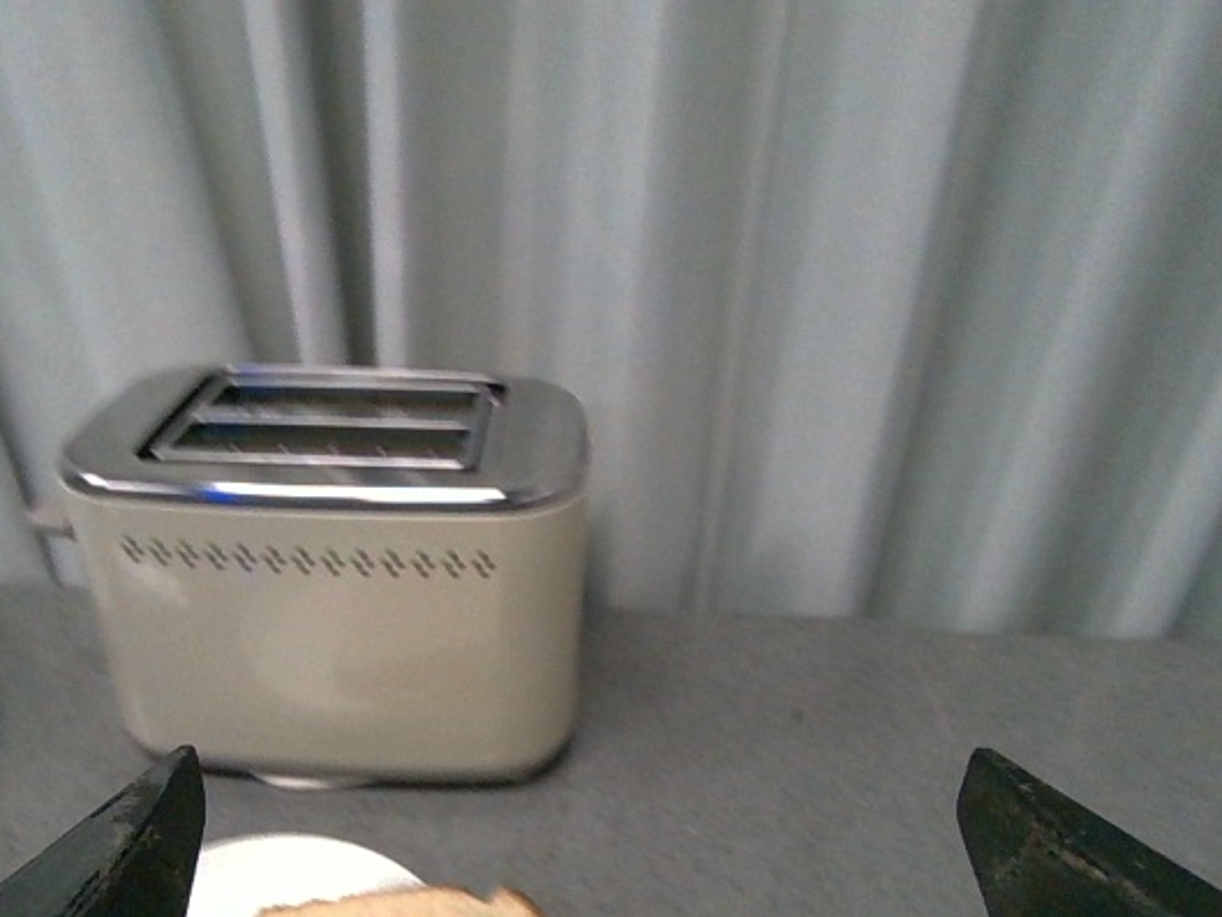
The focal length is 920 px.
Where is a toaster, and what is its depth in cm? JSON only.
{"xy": [333, 553], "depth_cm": 41.0}
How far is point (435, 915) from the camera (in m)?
0.389
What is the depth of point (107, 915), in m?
0.078
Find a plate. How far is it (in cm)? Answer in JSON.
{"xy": [246, 876], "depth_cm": 43.4}
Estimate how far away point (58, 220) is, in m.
0.539
